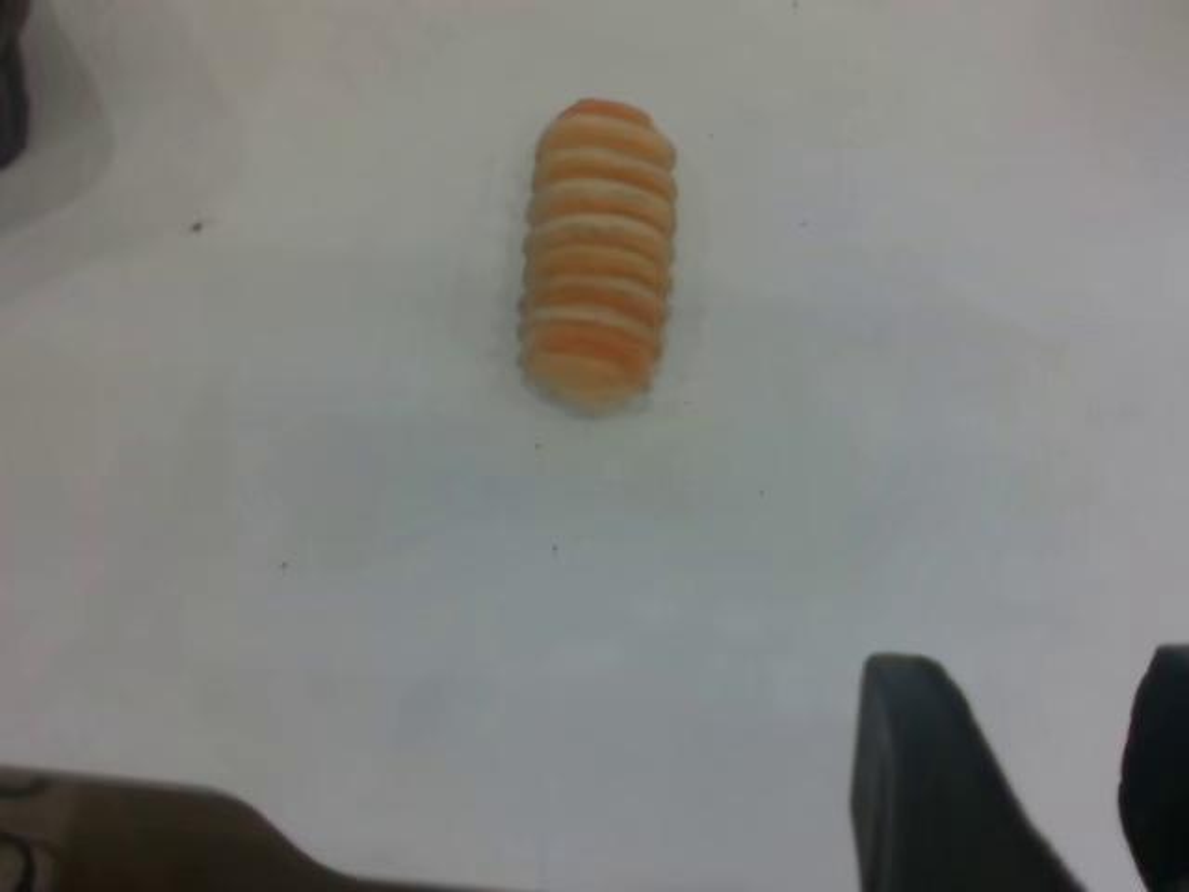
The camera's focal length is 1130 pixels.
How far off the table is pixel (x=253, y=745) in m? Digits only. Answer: 0.000
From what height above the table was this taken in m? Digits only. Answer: 0.420
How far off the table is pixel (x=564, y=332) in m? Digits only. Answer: 0.038
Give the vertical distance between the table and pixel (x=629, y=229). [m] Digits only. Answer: 0.036
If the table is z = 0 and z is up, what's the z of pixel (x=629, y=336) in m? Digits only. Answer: 0.035
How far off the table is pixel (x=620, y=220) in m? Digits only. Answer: 0.037
